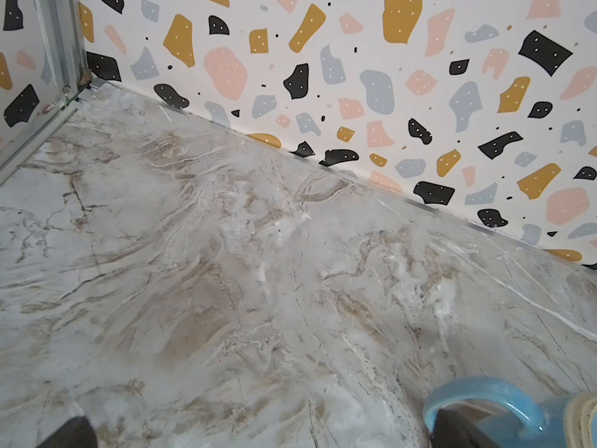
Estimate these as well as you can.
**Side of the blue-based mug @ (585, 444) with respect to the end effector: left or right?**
Right.

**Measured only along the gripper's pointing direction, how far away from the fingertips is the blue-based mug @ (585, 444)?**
6.2 cm.

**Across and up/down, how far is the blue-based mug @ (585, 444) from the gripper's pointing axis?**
18.3 cm to the right, then 9.9 cm down.

